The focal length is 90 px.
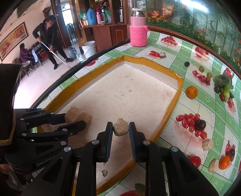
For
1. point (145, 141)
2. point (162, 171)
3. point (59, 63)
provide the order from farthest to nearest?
1. point (59, 63)
2. point (145, 141)
3. point (162, 171)

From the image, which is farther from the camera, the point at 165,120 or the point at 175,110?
the point at 175,110

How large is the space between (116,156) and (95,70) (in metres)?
0.194

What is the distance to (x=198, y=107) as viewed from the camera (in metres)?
0.167

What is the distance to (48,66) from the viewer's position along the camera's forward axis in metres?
2.036

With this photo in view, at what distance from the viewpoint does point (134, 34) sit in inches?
12.35

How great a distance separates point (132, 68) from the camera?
259 mm

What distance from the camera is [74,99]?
0.207m

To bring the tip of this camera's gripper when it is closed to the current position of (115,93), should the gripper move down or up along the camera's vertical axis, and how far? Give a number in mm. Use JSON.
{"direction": "up", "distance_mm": 52}

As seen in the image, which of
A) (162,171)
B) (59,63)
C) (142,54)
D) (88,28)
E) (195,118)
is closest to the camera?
(162,171)

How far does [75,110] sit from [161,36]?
0.533 metres

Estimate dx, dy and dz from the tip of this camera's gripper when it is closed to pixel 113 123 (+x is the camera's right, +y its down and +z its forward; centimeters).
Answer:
(-1.3, 0.5, 3.9)

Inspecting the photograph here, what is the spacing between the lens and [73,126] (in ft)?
0.408

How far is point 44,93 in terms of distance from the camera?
0.741ft

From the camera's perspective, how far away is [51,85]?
0.806 feet

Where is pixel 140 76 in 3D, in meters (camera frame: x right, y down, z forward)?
(0.054, -0.065, 0.237)

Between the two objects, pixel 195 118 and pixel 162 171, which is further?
pixel 195 118

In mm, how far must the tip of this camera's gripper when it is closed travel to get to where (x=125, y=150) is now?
46

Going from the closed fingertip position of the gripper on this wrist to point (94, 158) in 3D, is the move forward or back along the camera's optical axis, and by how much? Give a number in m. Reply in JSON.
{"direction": "back", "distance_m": 0.068}

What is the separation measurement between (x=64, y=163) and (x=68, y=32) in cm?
411.2

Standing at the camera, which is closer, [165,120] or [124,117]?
[165,120]

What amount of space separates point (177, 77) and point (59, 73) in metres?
2.123

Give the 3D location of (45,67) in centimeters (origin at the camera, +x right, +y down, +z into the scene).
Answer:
(-233.8, -105.4, 208.5)

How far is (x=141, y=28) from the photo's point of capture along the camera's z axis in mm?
284

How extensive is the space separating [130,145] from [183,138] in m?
0.105

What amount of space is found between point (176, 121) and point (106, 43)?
5.095ft

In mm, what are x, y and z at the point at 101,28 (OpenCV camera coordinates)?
(-291, -1123, 1119)
